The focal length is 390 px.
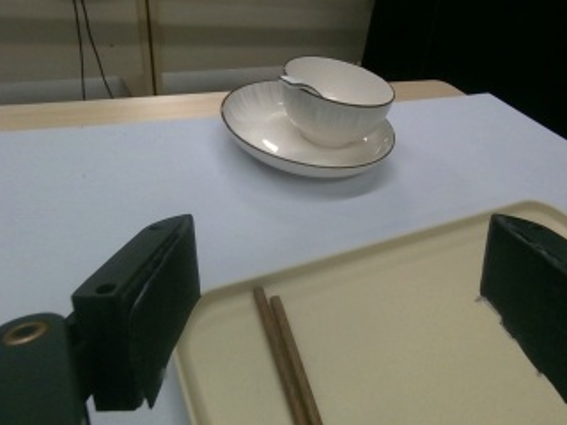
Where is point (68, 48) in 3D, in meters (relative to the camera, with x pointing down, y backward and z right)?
(-0.542, -1.300, -0.709)

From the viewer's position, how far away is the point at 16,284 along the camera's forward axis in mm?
246

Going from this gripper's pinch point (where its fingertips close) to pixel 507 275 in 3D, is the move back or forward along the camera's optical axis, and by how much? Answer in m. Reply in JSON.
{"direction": "back", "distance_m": 0.028}

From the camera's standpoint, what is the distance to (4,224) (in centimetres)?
28.1

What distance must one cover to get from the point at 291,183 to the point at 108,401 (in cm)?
30.2

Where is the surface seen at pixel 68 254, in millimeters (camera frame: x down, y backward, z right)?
(28, -269, -146)

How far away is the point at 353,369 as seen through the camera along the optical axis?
227mm

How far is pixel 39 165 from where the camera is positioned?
33.3 centimetres

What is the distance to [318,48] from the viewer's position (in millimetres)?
1706

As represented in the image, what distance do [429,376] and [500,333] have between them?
71 mm

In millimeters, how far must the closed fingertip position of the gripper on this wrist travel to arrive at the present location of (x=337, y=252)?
171

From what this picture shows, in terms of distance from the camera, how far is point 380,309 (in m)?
0.262

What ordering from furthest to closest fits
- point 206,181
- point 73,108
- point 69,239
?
1. point 73,108
2. point 206,181
3. point 69,239

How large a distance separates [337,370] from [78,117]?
38.9 centimetres

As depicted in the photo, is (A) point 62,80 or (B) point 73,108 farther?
(A) point 62,80

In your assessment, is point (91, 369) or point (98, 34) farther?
point (98, 34)

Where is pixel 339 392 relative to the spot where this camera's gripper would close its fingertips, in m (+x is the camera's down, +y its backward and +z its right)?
(0.094, -0.103, 0.016)

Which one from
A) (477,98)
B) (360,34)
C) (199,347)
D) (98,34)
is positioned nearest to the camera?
(199,347)

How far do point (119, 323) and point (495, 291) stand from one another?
81mm

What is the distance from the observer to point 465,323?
0.263 m

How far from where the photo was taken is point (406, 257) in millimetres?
302

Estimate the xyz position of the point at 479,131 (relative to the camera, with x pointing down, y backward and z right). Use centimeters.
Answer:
(-11.0, -50.9, 26.7)

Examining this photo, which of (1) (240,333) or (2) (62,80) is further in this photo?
(2) (62,80)

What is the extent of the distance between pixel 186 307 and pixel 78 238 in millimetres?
229

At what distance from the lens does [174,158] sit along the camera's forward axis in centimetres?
36.7

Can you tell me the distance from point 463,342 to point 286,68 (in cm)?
29.4

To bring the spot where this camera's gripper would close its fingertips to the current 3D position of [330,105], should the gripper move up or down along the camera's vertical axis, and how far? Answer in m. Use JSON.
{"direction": "up", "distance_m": 0.103}
